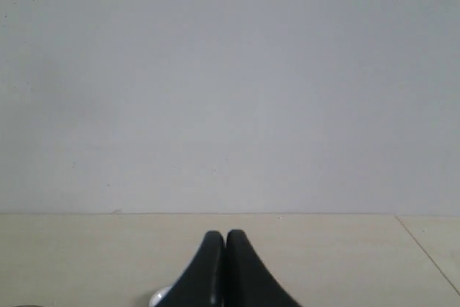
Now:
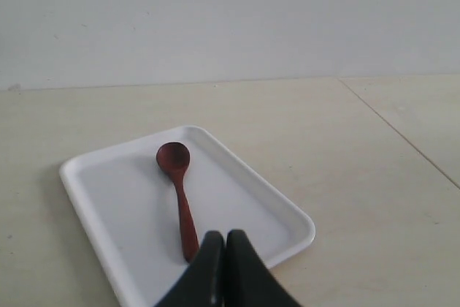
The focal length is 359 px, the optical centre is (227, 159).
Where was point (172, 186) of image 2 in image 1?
out of view
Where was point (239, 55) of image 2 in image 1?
[301, 194]
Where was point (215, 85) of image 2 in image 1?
[279, 217]
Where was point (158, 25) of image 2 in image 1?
[234, 170]
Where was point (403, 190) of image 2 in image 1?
out of view
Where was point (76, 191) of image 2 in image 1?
out of view
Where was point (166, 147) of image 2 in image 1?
hidden
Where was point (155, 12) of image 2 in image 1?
[233, 160]
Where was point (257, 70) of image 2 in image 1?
[318, 206]
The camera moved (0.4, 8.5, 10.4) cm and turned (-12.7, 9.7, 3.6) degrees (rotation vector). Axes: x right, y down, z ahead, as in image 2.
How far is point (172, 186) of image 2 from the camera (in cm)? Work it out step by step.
Match in image 1: out of view, so can't triangulate
Depth by eye ≈ 41.9 cm
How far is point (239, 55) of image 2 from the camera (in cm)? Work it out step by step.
Match in image 1: (301, 194)
Lens distortion: small
Without the rotation = (301, 194) rotated by (12.7, -9.7, -3.6) degrees = (239, 111)
Disparity in y = 111 − 55 = 56 px
Pixels from centre = 111 − 159 = -48 px
Depth = (focal length × move down − pixels from centre × move ahead) / disparity = (359 × 8.5 − (-48) × 10.4) / 56 = (3051.5 − (-499.2)) / 56 = 3550.7 / 56 = 63.4 cm
